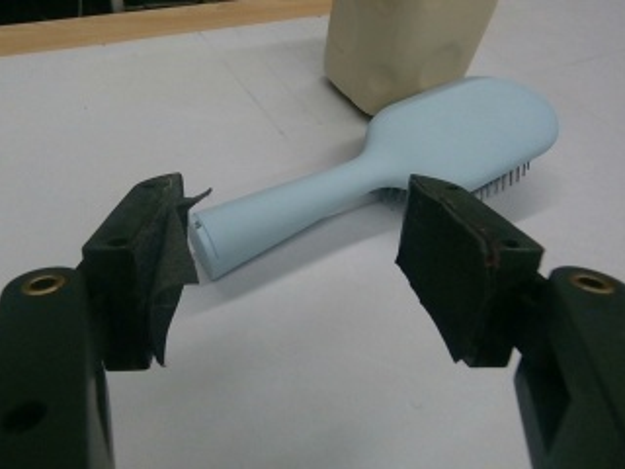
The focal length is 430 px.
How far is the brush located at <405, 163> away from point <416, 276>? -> 12.5 centimetres
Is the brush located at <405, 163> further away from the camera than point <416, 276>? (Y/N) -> Y
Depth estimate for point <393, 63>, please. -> 26.4 centimetres
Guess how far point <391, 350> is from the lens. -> 18.8 centimetres
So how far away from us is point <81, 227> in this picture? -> 20.2 centimetres
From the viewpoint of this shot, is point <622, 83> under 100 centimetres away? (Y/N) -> Y
